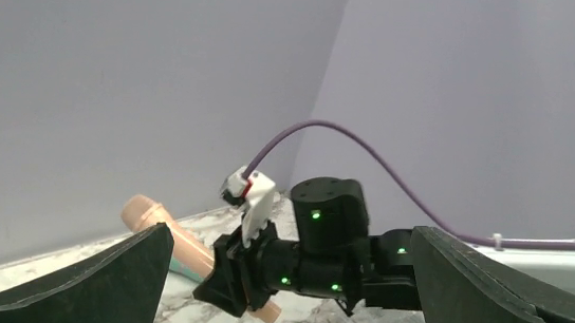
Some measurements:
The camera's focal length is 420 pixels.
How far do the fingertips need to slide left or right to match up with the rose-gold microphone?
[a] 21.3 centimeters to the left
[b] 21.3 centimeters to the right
[a] 21.3 centimeters to the left
